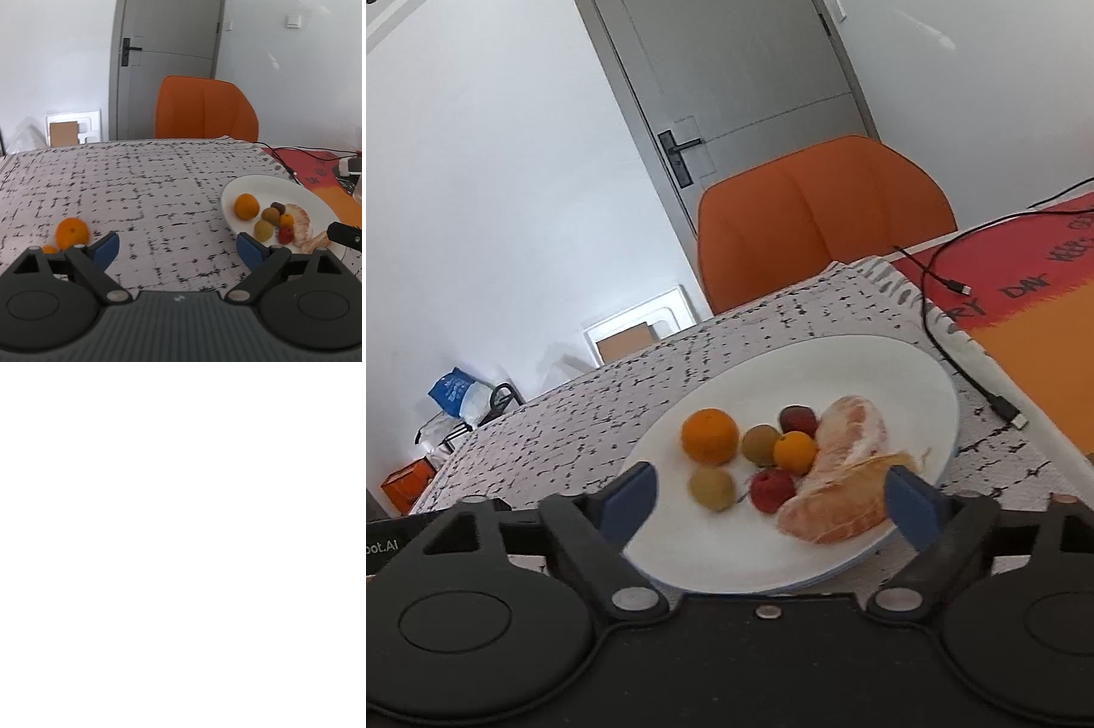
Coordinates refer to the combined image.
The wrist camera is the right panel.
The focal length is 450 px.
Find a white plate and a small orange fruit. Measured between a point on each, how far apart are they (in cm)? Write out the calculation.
White plate: at (751, 555), depth ≈ 21.5 cm
Small orange fruit: at (795, 451), depth ≈ 24.7 cm
Offset in the image plane ≈ 5.5 cm
Depth offset = 24.7 - 21.5 = 3.2 cm
Total distance = √(offset in the image plane² + depth offset²) = √(5.5² + 3.2²) = 6.4 cm
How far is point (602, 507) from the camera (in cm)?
10.1
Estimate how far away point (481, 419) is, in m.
1.667
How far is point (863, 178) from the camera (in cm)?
77.9
